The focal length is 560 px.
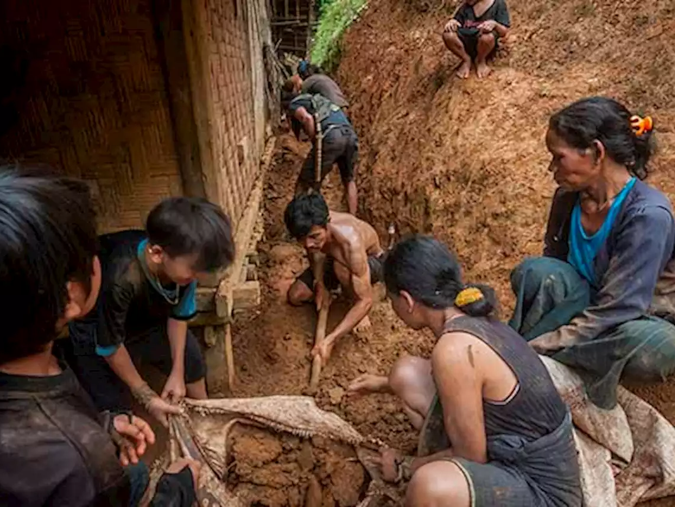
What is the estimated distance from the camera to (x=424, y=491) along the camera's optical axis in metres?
1.74

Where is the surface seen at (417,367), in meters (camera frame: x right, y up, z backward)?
(0.33, -0.47, -2.34)

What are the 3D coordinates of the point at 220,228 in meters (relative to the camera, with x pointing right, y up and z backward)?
(-0.41, 0.09, -1.95)

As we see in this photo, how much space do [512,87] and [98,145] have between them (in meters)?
3.32

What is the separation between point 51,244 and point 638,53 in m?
4.72

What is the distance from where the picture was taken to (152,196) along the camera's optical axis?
2695 mm

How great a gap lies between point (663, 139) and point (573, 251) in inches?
73.4

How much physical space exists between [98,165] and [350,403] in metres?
1.72

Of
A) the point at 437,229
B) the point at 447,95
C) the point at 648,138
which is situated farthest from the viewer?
the point at 447,95

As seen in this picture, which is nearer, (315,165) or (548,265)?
(548,265)

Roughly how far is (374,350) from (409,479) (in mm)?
1362

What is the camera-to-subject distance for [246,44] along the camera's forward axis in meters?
5.27

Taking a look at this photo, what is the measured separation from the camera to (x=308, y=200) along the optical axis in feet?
10.8

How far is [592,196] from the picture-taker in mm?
2313

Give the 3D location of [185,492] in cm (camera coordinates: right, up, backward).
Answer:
(-44, -70, -164)

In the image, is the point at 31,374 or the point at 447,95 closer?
the point at 31,374

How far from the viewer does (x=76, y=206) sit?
104cm

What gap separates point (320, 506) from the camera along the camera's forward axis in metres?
2.33

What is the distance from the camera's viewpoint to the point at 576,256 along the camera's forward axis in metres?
2.48

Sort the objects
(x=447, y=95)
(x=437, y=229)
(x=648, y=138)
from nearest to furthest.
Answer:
1. (x=648, y=138)
2. (x=437, y=229)
3. (x=447, y=95)

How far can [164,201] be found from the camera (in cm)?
204

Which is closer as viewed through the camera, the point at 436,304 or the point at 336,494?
the point at 436,304

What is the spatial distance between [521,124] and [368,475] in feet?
9.83
